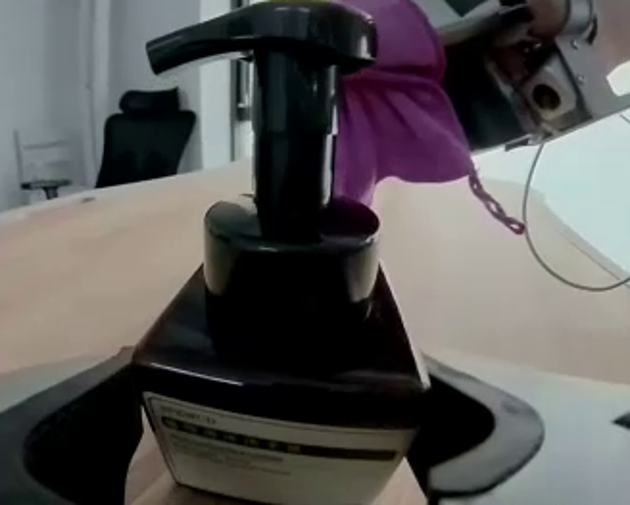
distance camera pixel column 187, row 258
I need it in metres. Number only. 0.235
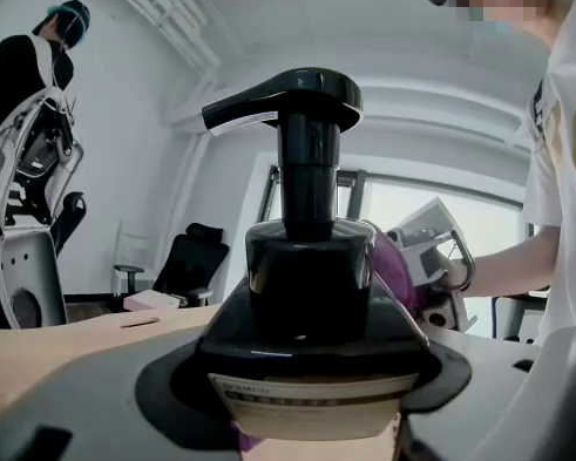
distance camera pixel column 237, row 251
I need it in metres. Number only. 1.524
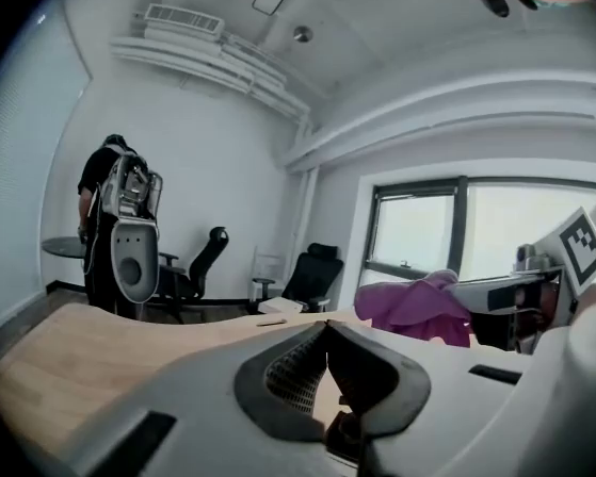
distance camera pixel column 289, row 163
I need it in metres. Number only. 1.956
